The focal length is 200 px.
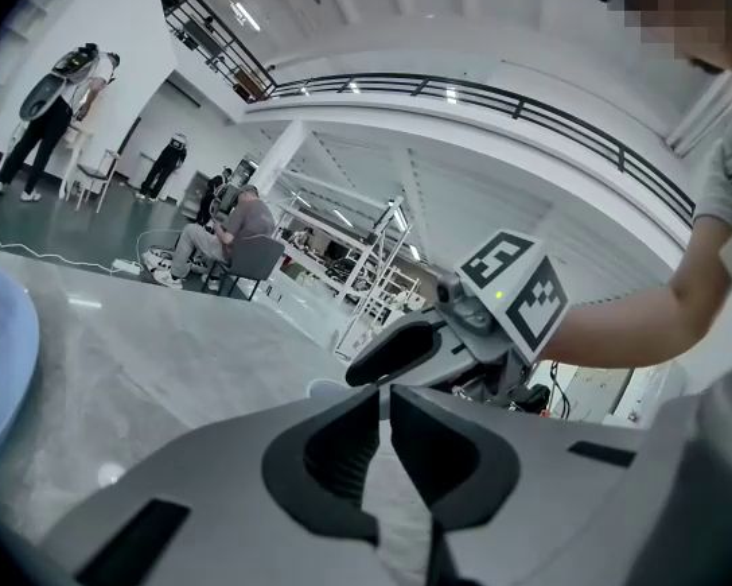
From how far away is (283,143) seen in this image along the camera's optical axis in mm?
2404

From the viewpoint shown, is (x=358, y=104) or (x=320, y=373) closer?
(x=320, y=373)

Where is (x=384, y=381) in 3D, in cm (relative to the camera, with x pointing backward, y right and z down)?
(-15.1, 1.3, 6.9)

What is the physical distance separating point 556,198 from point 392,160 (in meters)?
2.33

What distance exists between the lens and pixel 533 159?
3.936 feet

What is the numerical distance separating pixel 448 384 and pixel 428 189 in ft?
11.12

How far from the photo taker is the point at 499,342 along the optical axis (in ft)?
0.40

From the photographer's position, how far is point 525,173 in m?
1.26

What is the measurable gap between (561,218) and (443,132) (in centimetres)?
165.3

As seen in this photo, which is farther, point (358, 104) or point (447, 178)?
point (447, 178)

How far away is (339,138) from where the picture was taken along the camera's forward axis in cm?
284.8

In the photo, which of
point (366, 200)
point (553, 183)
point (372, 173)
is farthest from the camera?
point (372, 173)

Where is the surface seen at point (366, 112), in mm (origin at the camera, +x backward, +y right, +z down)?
(-1924, -40, -2140)

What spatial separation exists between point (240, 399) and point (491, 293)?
0.31m

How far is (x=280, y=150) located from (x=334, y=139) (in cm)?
103.0

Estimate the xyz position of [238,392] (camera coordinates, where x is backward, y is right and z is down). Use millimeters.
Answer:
(-243, -175, 136)

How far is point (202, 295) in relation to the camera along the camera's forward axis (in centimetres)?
39.6

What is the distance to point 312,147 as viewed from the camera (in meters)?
3.31

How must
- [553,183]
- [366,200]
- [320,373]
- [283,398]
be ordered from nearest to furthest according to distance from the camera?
1. [283,398]
2. [320,373]
3. [553,183]
4. [366,200]

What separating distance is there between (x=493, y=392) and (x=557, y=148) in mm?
2162

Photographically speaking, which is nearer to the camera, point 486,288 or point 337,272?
point 486,288

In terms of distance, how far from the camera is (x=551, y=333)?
116mm

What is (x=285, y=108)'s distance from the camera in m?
2.61
